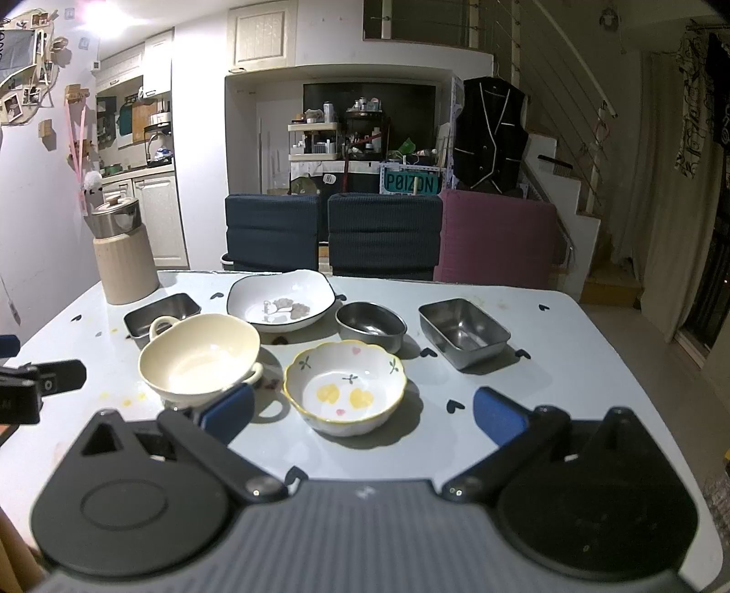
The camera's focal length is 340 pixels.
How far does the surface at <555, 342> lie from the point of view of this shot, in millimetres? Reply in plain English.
Relative to the camera, the surface at <555, 342> sits at a depth of 541 millimetres.
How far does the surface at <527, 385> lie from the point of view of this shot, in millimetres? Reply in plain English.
Relative to the camera, the surface at <527, 385> sits at a depth of 447 millimetres.
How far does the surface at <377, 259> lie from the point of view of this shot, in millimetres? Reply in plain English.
Relative to the camera, the surface at <377, 259> sits at a depth of 1135 millimetres.
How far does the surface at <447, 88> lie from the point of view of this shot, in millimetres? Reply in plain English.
Relative to the camera, the surface at <447, 88> sits at a depth of 1696 millimetres.
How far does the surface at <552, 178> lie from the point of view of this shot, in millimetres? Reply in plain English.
Relative to the camera, the surface at <552, 178> sits at a depth of 1737 millimetres.
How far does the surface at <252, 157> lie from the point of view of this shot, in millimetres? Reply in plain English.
Relative to the camera, the surface at <252, 157> sits at a depth of 2176 millimetres.
